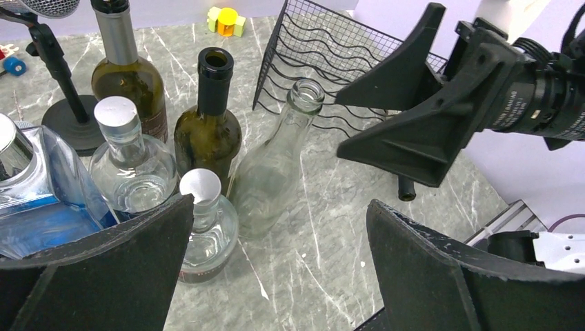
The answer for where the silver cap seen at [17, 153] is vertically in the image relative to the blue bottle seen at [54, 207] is up.
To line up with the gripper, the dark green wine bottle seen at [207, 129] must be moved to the right in this image.
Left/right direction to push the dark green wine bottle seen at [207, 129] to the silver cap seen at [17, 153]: left.
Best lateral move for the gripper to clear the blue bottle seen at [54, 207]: right.
